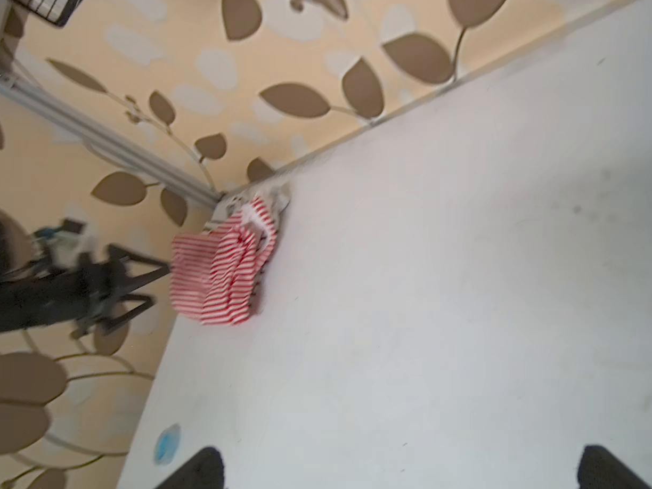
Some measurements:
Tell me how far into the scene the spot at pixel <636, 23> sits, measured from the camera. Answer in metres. approx. 0.307 metres
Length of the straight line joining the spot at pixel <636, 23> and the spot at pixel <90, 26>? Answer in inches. approx. 27.9 inches
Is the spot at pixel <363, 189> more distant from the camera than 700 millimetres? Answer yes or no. no
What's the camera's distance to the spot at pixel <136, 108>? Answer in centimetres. approx. 76.2 centimetres
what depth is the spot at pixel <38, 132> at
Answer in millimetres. approx. 812 millimetres
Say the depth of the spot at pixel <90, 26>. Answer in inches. approx. 24.2 inches
